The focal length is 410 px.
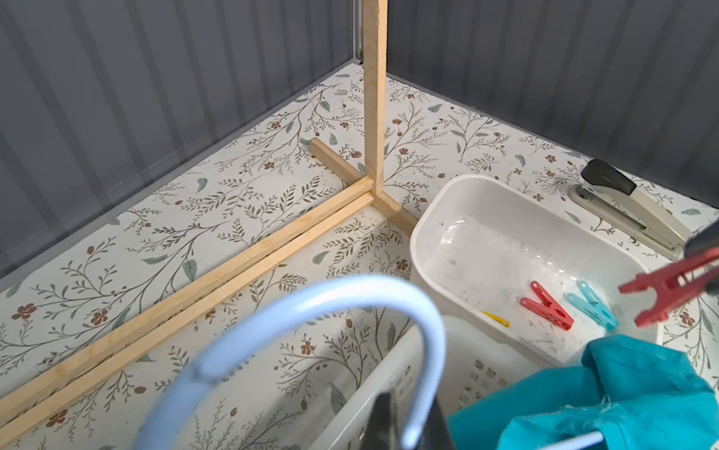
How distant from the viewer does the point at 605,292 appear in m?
0.45

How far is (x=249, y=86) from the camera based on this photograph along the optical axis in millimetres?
680

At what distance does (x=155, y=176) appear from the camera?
0.62 m

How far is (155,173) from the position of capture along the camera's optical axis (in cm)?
61.5

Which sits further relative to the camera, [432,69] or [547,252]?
[432,69]

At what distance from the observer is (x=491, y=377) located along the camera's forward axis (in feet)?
1.06

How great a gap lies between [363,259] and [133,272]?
0.26m

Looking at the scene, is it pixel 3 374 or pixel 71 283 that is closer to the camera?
pixel 3 374

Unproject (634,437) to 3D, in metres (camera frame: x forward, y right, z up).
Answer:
(0.183, 0.124, -0.088)

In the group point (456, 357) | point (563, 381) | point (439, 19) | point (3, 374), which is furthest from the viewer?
point (439, 19)

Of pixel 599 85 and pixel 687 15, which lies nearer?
pixel 687 15

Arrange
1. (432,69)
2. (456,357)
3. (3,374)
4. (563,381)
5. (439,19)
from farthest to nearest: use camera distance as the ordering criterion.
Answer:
(432,69)
(439,19)
(3,374)
(456,357)
(563,381)

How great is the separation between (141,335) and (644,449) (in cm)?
41.1

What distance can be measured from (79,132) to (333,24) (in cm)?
45.6

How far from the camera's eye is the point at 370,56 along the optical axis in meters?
0.41

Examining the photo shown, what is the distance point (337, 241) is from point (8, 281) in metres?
0.35

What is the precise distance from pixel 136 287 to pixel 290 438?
0.771ft

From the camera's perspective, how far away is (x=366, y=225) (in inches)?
21.25

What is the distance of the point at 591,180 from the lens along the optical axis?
0.53m

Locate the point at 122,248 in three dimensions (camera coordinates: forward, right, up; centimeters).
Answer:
(52.0, -27.1, -2.1)

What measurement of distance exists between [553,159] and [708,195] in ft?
0.83

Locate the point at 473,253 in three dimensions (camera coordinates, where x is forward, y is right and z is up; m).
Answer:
(0.486, 0.138, -0.030)

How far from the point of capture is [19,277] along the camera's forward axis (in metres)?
0.50
